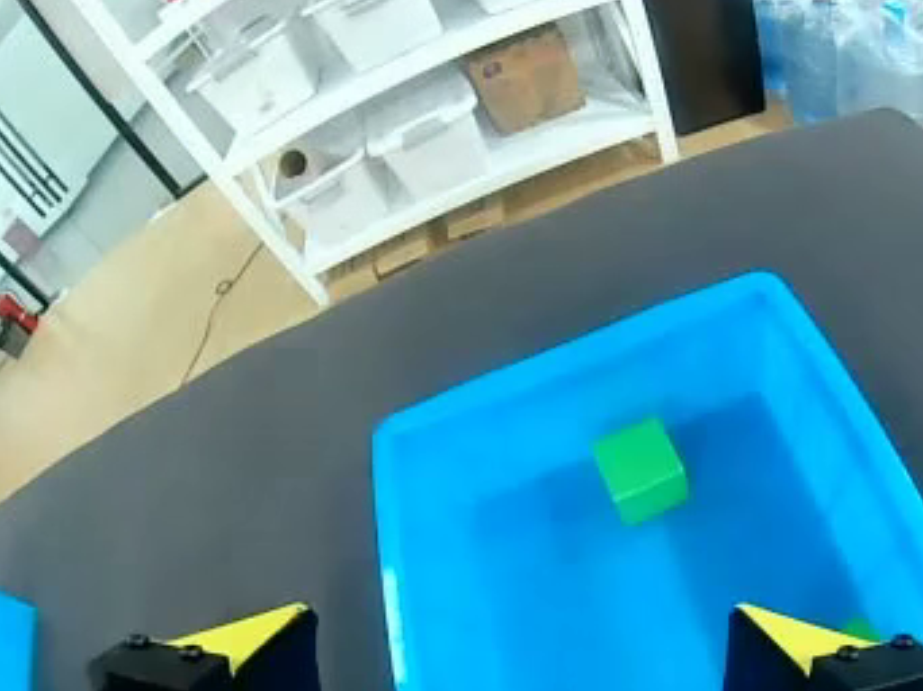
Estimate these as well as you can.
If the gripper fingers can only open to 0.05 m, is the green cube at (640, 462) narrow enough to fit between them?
yes
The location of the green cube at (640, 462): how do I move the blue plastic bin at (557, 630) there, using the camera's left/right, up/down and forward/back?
right 0.032 m, up 0.069 m, back 0.004 m
